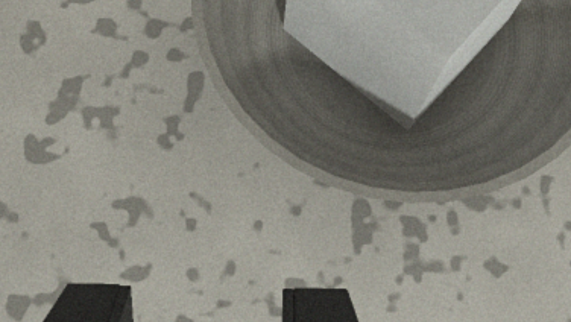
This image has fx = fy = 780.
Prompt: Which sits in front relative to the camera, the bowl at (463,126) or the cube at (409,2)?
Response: cube

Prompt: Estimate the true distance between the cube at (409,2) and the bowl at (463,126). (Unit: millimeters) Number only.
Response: 57

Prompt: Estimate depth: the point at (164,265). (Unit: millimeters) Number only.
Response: 222

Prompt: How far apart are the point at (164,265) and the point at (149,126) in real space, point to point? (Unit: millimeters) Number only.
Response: 43

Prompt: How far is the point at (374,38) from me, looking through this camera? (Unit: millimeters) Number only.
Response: 204

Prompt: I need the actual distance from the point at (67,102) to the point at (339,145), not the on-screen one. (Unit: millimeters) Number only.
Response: 84

